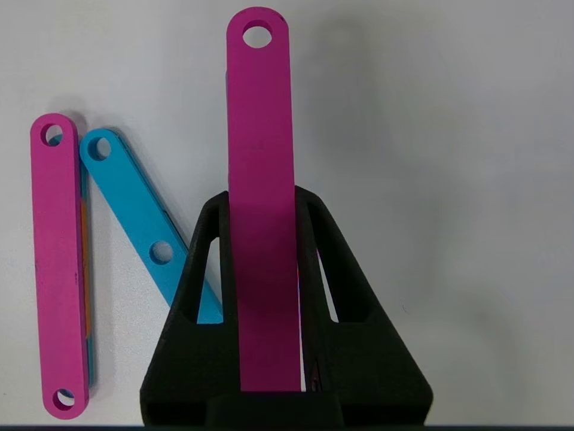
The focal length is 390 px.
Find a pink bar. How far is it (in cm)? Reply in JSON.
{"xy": [258, 78], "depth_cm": 12.0}
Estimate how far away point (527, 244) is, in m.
0.153
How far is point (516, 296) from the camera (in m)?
0.153
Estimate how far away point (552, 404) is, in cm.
15.2
